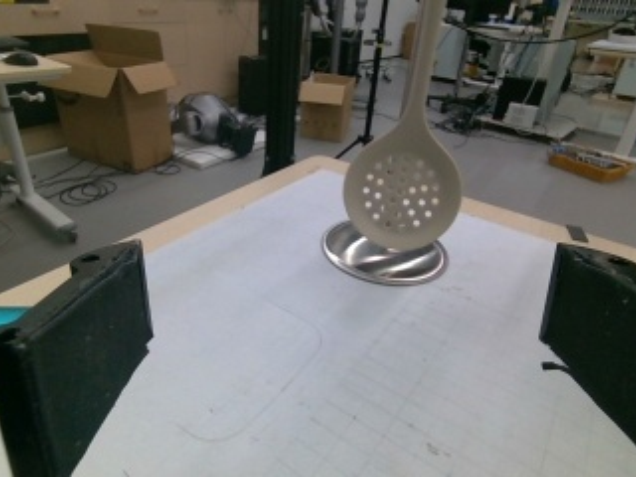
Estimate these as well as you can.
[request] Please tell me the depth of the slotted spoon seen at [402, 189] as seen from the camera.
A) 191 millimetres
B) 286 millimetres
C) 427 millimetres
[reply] C) 427 millimetres
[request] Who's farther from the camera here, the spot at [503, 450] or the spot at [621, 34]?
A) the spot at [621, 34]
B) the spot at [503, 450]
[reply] A) the spot at [621, 34]
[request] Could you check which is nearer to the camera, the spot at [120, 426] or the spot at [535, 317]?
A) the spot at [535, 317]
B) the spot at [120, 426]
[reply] B) the spot at [120, 426]
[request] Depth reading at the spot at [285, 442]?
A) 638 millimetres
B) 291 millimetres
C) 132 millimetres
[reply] B) 291 millimetres
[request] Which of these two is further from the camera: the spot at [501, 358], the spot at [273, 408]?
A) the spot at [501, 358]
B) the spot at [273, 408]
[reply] A) the spot at [501, 358]
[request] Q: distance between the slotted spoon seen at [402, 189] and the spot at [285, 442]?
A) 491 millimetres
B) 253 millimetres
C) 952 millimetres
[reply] B) 253 millimetres
